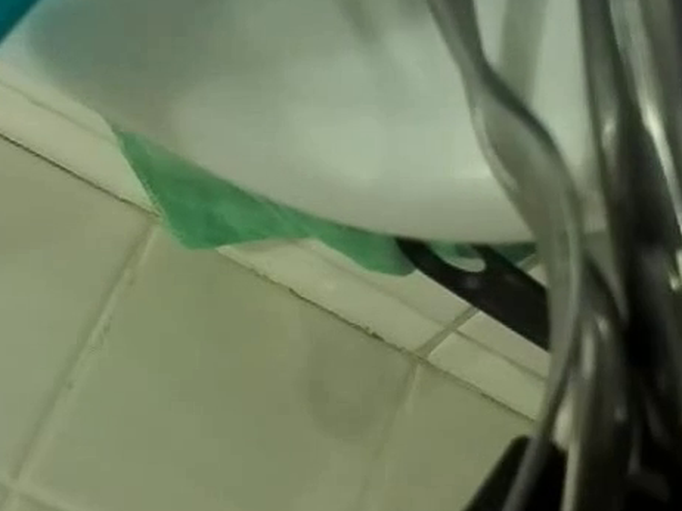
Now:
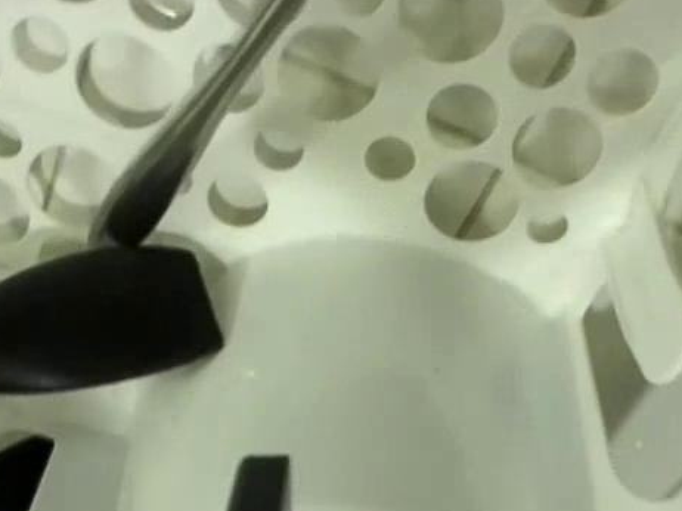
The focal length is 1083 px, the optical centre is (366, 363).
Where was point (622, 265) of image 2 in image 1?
out of view
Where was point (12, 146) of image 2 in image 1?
out of view
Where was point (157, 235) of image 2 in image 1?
out of view
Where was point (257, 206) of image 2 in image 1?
out of view
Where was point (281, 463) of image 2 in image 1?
moved
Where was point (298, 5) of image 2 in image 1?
out of view
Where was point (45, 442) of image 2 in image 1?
out of view
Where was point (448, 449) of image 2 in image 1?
out of view
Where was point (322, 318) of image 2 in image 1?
out of view
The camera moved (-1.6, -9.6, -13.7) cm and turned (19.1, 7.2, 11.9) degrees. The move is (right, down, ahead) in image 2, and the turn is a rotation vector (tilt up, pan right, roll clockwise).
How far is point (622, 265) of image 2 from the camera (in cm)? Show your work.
Same point in image 1: out of view, so can't triangulate
Depth ≈ 28.4 cm
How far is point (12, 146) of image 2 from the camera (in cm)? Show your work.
Same point in image 1: out of view, so can't triangulate
Depth ≈ 30.1 cm
